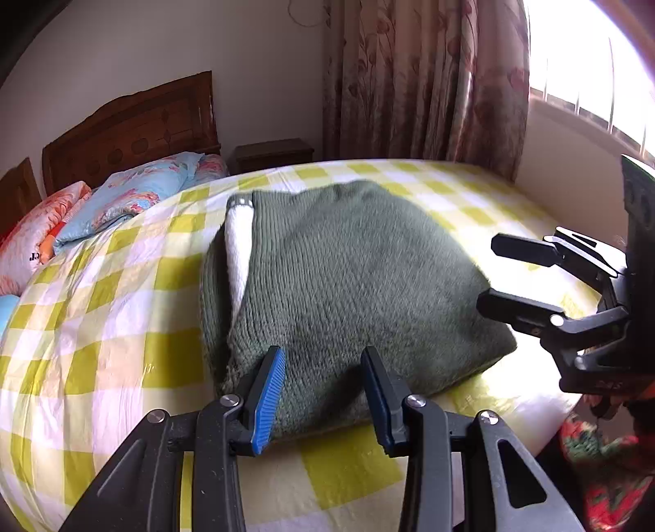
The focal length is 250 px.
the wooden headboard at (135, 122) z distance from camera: 40.9 inches
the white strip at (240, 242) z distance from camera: 7.2 inches
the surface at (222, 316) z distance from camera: 6.1 inches
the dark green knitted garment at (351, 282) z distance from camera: 6.2 inches
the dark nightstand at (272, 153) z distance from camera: 52.8 inches
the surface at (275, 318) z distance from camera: 5.4 inches
